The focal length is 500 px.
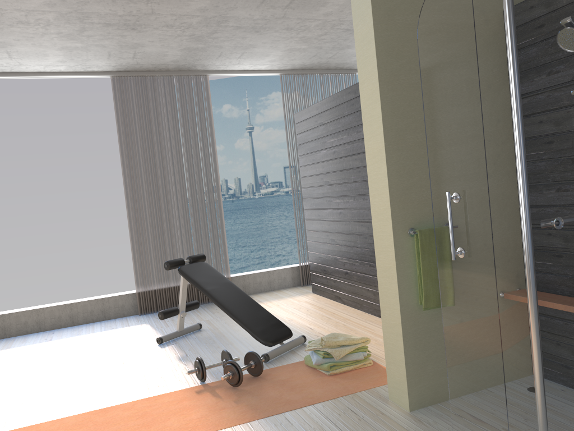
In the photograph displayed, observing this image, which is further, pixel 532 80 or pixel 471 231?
pixel 471 231

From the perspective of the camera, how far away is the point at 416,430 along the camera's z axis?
8.04 feet

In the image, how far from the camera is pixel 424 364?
2.69m

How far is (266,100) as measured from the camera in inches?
1388

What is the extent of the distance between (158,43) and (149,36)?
0.70ft

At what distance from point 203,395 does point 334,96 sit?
3.05 m

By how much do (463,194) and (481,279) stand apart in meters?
0.36

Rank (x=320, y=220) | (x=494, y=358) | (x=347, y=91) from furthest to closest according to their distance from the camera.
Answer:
(x=320, y=220)
(x=347, y=91)
(x=494, y=358)

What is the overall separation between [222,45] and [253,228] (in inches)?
1227

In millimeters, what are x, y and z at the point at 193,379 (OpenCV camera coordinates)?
(-659, 1146, 3488)

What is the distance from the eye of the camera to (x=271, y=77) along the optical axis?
35131 millimetres

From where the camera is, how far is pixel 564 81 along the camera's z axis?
1889 millimetres

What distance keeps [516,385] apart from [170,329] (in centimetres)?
364

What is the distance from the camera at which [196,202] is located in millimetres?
5921

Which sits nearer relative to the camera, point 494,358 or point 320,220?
point 494,358

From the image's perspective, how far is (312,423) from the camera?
2.64 metres

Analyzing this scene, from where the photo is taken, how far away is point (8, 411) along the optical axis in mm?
3244

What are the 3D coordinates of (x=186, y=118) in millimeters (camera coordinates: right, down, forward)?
(-1189, -1143, 5875)

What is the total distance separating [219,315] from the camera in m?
5.33

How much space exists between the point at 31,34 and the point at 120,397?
3036 millimetres

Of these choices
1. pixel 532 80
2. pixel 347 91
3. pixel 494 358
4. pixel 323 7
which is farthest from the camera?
pixel 347 91

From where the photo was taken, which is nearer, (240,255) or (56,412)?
(56,412)

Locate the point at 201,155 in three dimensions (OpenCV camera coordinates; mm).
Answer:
(-1021, -720, 5940)
